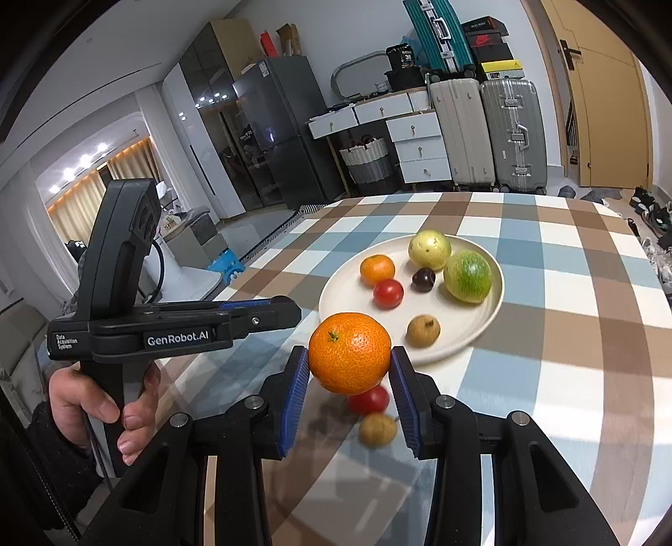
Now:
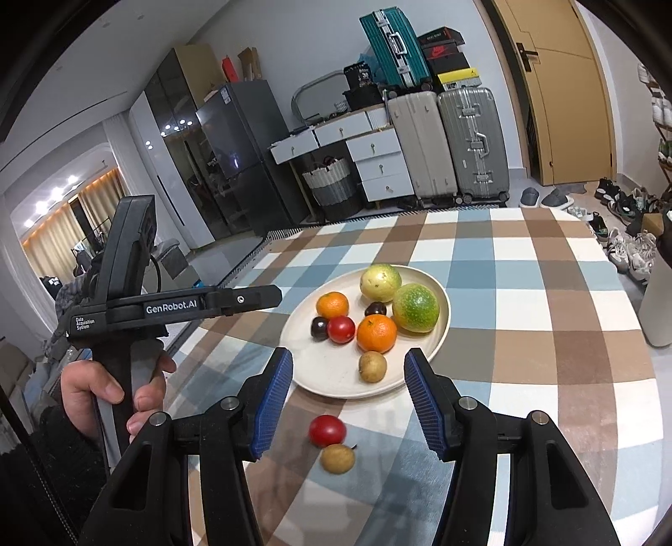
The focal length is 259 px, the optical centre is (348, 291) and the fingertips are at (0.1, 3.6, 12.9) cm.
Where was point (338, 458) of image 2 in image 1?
[378, 428]
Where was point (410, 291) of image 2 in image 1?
[465, 257]
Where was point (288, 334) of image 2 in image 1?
[328, 297]
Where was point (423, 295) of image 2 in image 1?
[479, 262]
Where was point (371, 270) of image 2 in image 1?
[421, 235]
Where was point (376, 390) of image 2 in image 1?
[425, 356]
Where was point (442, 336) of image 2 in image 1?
[494, 309]
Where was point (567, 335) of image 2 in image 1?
[611, 322]
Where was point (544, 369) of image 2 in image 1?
[591, 353]
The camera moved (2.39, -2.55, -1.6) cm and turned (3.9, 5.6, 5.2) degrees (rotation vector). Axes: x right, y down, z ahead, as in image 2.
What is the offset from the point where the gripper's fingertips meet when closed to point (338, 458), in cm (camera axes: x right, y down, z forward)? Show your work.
Match in image 1: (378, 428)
Lens distortion: too large to triangulate
Estimated depth ≈ 17.1 cm
Right of the camera ≈ -0.8 cm
Down from the camera ≈ 13.1 cm
Offset = (right, down, depth) − fingertips = (-0.8, 13.1, 17.1) − (0.1, 3.6, 12.9) = (-0.9, 9.5, 4.2) cm
Would closing now pinch that exact spot? no
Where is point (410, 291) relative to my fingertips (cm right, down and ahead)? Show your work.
Match in image 1: (465, 257)
Lens distortion: too large to triangulate
Estimated depth ≈ 25.4 cm
Right of the camera ≈ 6.2 cm
Down from the camera ≈ 0.1 cm
Offset = (right, down, depth) − fingertips = (6.2, 0.1, 25.4) − (0.1, 3.6, 12.9) = (6.1, -3.5, 12.5) cm
Would closing now pinch that exact spot? no
